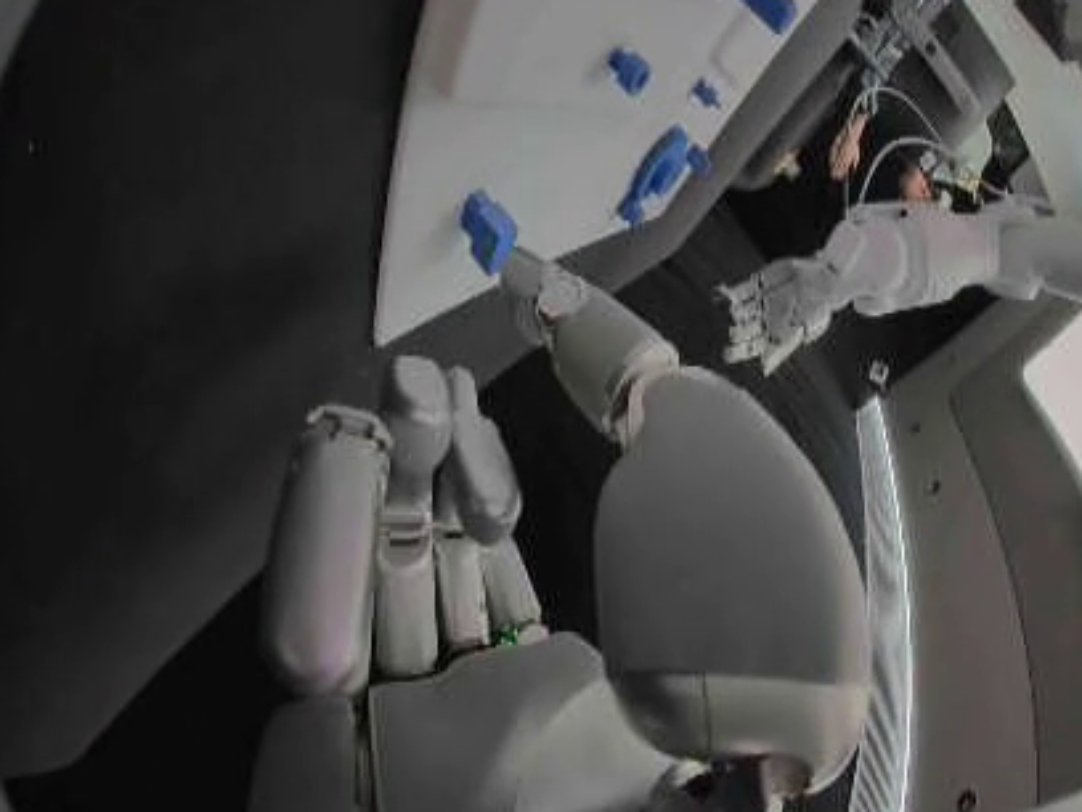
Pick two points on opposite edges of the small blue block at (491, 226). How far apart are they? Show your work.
Physical size ~ 1.8 cm
Edge pixels: (471, 247), (504, 214)
Apparent size = sqrt((504 - 471)**2 + (247 - 214)**2) = 47 px
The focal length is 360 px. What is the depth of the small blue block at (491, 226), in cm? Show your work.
Depth = focal length * physical size / apparent size = 360 * 1.8 / 47 = 13.8 cm
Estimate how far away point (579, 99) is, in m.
0.121
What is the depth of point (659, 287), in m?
1.290
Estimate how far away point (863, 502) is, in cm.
171.4
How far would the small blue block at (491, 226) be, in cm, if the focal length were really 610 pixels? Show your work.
Depth = focal length * physical size / apparent size = 610 * 1.8 / 47 = 23.4 cm
